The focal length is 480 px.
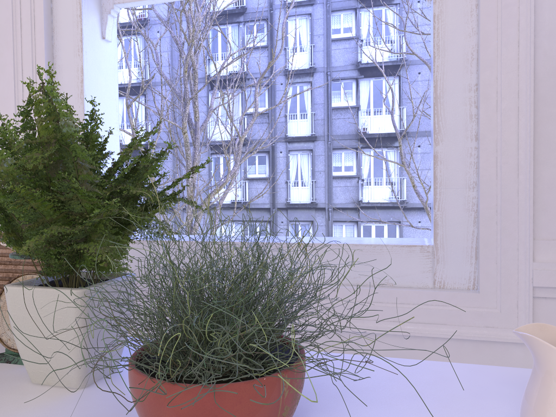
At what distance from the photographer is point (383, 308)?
1209 mm

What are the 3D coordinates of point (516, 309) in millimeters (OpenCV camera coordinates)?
(557, 235, 1124)

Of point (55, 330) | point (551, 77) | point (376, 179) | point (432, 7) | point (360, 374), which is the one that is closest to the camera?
point (55, 330)

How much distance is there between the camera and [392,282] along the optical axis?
1242mm

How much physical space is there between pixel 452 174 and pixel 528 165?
170mm

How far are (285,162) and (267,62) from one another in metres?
1.00

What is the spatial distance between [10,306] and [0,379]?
15 cm

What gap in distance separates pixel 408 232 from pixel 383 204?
1.12 ft

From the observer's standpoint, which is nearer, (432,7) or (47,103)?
(47,103)

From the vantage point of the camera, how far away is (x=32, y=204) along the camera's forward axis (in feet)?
2.37

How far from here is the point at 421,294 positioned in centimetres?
119

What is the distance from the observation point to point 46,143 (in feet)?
2.43

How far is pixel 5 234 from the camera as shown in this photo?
0.78 m

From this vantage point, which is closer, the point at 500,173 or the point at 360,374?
the point at 360,374

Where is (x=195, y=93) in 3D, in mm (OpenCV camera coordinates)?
(-497, -694, 2910)

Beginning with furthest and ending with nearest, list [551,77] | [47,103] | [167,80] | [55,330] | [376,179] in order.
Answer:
[376,179], [167,80], [551,77], [55,330], [47,103]

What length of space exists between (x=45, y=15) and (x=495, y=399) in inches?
61.1

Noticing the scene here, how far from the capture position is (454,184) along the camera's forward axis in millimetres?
1192

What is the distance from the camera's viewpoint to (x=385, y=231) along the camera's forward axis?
448cm

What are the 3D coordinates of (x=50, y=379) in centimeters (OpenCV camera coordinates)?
(-38, 29, 81)

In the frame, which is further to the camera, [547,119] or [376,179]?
[376,179]

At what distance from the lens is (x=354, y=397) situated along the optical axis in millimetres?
758

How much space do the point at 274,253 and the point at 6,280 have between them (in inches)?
26.1
